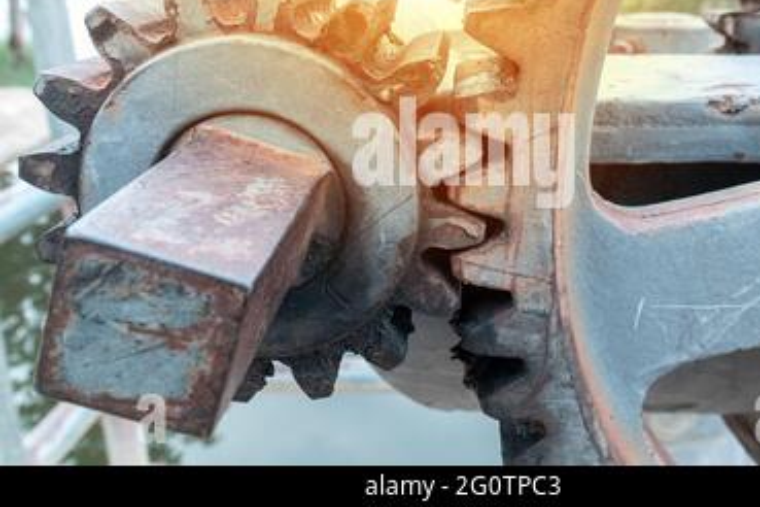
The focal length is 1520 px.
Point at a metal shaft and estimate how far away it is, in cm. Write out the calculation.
Position in the image: (188, 275)
Edges: (77, 402), (303, 139)
Span in pixels = √((303 − 77)² + (402 − 139)²) = 347 px
True span ≈ 9.5 cm
Depth = focal length × true span ÷ span in pixels = 1520 × 9.5 ÷ 347 = 41.6 cm
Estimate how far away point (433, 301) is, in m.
0.51
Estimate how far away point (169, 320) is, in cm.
41.0
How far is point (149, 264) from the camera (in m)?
0.41
